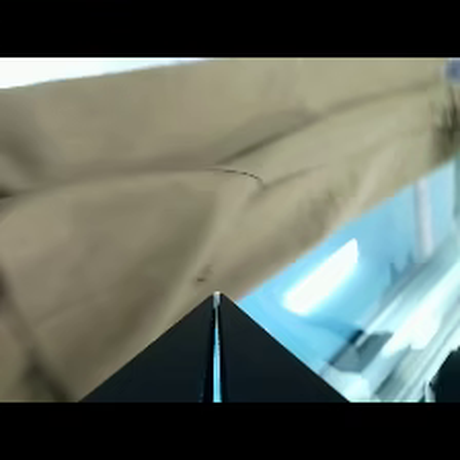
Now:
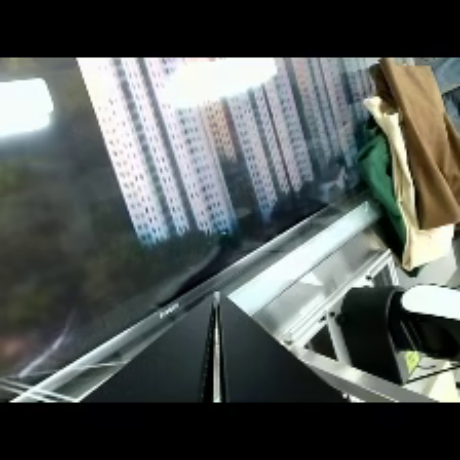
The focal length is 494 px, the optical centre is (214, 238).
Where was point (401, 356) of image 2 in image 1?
out of view
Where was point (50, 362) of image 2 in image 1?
out of view
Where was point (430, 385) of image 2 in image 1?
out of view
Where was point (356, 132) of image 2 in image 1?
out of view
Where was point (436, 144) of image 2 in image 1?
out of view
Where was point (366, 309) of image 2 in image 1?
out of view
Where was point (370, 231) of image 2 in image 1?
out of view
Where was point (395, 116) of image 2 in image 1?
out of view
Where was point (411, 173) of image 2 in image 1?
out of view
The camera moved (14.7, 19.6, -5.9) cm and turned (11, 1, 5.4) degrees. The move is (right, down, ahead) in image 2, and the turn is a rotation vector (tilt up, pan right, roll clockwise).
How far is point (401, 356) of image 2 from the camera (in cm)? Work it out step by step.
Same point in image 1: out of view, so can't triangulate
Depth: about 68.3 cm
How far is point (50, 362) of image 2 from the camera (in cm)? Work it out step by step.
Same point in image 1: out of view, so can't triangulate
Depth: about 43.2 cm
